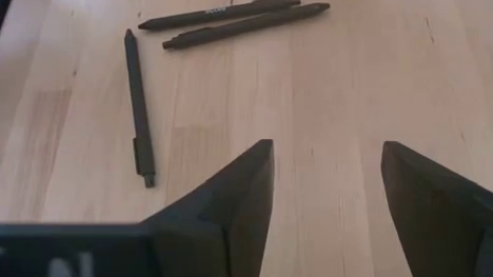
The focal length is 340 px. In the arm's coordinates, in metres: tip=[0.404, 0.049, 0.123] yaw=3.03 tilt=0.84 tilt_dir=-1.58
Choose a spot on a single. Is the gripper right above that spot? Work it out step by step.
Single: pixel (139, 110)
Where the gripper would land: (335, 227)
Gap right in the picture ≈ -0.150 m
Gap up in the picture ≈ 0.091 m
Picture right, in the arm's axes = (cos(yaw), sin(yaw)) = (cos(3.03), sin(3.03)) = (-0.994, 0.111)
Picture up, in the arm's axes = (-sin(yaw), cos(yaw)) = (-0.111, -0.994)
Move = gap right · picture right + gap up · picture up = -0.150 · (-0.994, 0.111) + 0.091 · (-0.111, -0.994) = (0.139, -0.107) m
Target = tip + move = (0.404, 0.049) + (0.139, -0.107) = (0.543, -0.058) m
Distance to move = √(0.139² + (-0.107)²) = 0.175 m
Lined up (within 0.02 m)? 0.175 ≥ 0.02, so no
